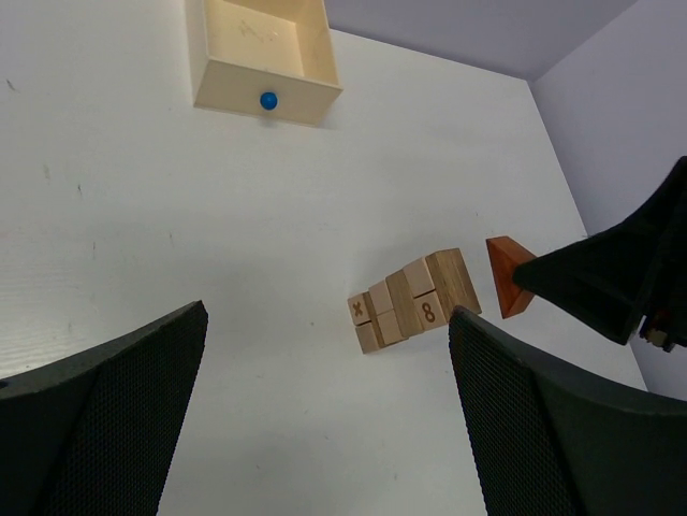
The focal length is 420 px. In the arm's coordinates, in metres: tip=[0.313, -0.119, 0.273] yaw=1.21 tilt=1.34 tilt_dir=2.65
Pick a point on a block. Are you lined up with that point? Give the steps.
Block: at (427, 305)
Spot straight below the gripper: (188, 390)
Gap right in the image ~ 0.168 m
Gap up in the image ~ 0.071 m
Image right, in the arm's axes = (cos(yaw), sin(yaw)) = (cos(1.21), sin(1.21)) = (0.353, 0.936)
Image up, in the arm's axes = (-sin(yaw), cos(yaw)) = (-0.936, 0.353)
Move = gap right * image right + gap up * image up = 0.168 * (0.353, 0.936) + 0.071 * (-0.936, 0.353) = (-0.007, 0.182) m
New position = tip + move = (0.313, -0.119) + (-0.007, 0.182) = (0.306, 0.063) m
Length of the move = sqrt((-0.007)**2 + 0.182**2) = 0.182 m
Lined up (within 0.02 m)? 0.182 >= 0.02, so no
